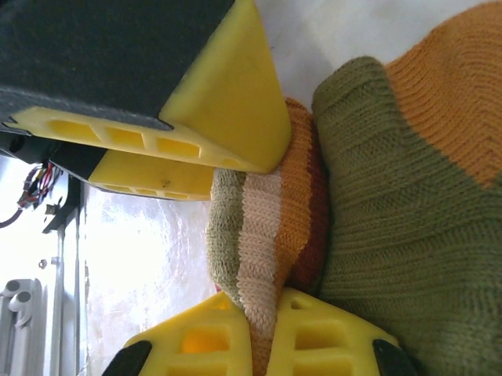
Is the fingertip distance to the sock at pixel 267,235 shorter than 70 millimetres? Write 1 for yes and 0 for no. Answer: 1
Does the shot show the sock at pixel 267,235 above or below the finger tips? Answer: above
